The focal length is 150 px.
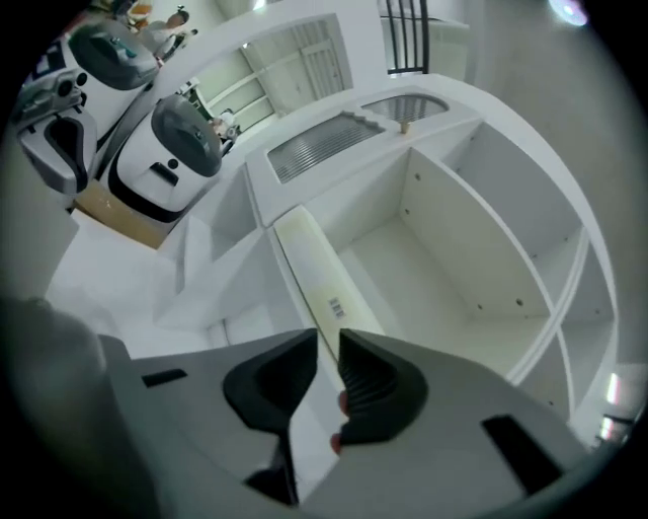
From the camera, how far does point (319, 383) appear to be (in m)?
0.350

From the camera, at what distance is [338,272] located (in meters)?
0.187

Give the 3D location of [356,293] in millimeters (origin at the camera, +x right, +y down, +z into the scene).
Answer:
(38, 47, 187)

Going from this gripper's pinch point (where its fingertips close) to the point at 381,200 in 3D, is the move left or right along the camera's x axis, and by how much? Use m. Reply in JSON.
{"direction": "right", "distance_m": 0.136}

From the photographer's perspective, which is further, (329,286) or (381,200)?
(381,200)

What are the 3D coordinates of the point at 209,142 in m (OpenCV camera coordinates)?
(-0.622, -0.602, 0.577)

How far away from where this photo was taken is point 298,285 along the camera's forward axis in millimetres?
204

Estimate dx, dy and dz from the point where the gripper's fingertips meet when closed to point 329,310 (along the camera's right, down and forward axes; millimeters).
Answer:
(11, 11, 67)

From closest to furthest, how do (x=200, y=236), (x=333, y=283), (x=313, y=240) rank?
(x=333, y=283) → (x=313, y=240) → (x=200, y=236)

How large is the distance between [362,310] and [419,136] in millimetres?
328

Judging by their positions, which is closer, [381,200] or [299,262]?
[299,262]

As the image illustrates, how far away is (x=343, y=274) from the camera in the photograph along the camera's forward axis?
0.632 ft

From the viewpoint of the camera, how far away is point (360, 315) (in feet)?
0.534

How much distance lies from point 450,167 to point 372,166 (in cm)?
33.7

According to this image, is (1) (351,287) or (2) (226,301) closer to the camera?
(1) (351,287)

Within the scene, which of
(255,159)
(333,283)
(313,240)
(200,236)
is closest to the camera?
(333,283)

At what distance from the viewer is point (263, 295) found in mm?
453

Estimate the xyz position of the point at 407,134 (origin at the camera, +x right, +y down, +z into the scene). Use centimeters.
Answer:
(15.8, -23.7, 23.0)

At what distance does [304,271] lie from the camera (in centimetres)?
20.0

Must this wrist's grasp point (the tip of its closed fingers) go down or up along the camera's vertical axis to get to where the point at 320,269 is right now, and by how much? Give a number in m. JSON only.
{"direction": "up", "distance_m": 0.036}

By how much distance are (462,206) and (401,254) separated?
0.212 m

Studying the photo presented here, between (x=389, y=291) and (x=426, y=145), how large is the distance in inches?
13.88

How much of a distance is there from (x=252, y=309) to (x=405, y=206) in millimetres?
570

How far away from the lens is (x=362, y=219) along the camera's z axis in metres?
0.373

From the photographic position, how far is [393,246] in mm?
412

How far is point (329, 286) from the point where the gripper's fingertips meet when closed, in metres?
0.078

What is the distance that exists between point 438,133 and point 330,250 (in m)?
0.338
